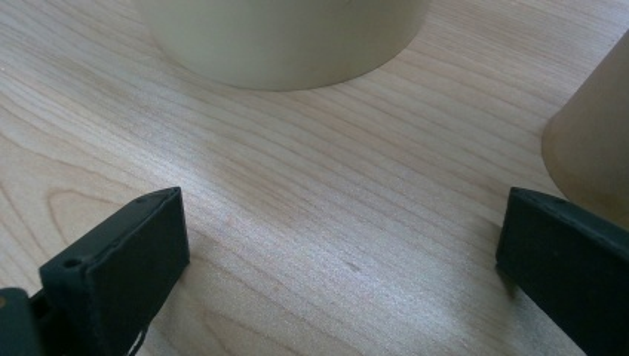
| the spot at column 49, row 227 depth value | 10.4 centimetres |
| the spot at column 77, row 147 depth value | 11.7 centimetres |
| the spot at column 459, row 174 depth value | 11.0 centimetres |
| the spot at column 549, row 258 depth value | 7.0 centimetres |
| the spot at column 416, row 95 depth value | 12.5 centimetres |
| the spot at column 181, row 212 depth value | 8.1 centimetres |
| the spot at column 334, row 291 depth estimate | 9.4 centimetres |
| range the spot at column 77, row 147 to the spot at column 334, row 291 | 10.5 centimetres |
